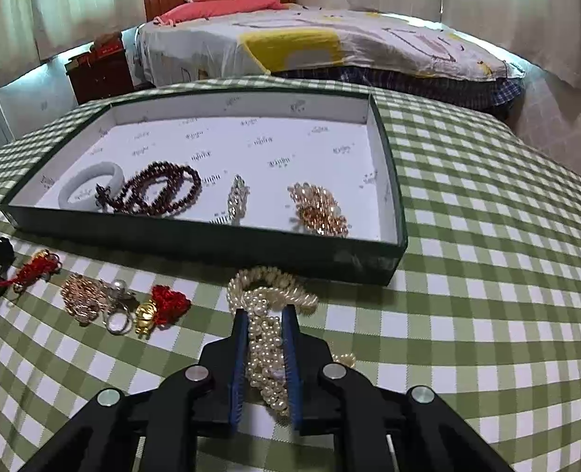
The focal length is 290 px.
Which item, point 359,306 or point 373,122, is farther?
point 373,122

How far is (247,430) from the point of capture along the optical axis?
0.336 ft

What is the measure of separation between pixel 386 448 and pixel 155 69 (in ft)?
5.313

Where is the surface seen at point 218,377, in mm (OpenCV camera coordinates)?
(-20, 40, 74)

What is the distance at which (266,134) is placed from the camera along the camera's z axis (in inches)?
10.69

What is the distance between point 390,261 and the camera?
0.443 feet

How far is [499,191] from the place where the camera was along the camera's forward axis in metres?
0.223

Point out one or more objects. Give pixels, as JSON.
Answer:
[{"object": "pearl necklace", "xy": [268, 319]}]

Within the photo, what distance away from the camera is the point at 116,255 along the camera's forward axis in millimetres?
169

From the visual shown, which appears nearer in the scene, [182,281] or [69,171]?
[182,281]

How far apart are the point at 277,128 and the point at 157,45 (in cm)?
124.8

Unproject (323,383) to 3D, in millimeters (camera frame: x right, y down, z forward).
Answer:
(10, 41, 73)

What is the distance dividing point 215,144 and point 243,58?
0.302 meters

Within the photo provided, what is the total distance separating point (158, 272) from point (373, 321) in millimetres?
125

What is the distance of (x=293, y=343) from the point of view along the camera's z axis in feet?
0.300

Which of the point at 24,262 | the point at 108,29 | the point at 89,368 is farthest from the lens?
the point at 108,29

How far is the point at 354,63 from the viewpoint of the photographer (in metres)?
0.542

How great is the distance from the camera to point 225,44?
1.542 feet
